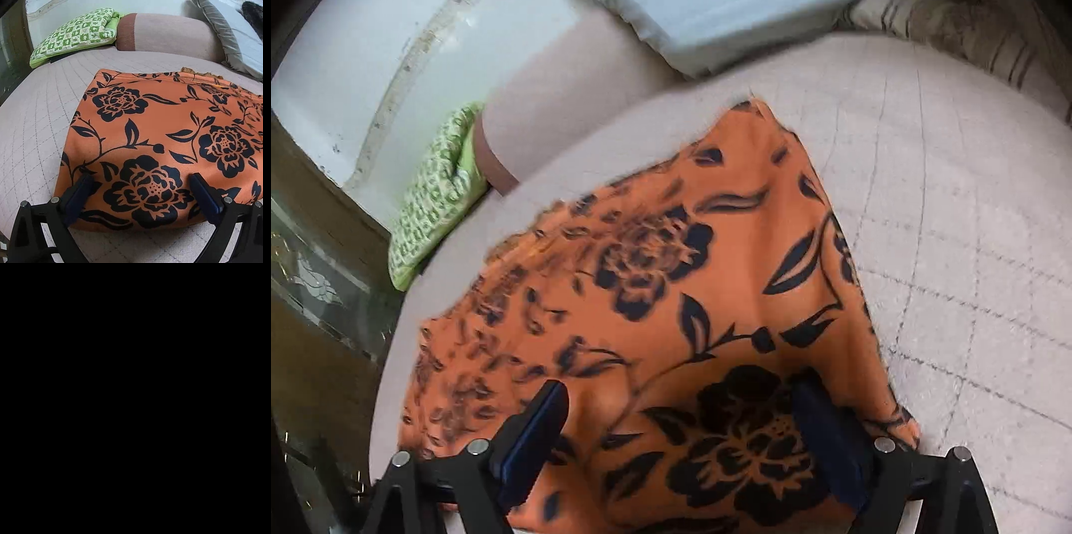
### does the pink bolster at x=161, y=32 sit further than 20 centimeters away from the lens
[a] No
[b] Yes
b

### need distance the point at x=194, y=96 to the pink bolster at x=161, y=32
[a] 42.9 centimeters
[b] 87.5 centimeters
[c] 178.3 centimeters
a

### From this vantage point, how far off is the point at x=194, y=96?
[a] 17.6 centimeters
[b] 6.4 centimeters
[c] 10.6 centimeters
a

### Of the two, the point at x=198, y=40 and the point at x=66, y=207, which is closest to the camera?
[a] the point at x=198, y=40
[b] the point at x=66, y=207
b

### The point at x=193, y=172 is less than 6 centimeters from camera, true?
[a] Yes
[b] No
b

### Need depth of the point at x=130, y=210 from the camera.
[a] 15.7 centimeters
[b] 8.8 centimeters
b

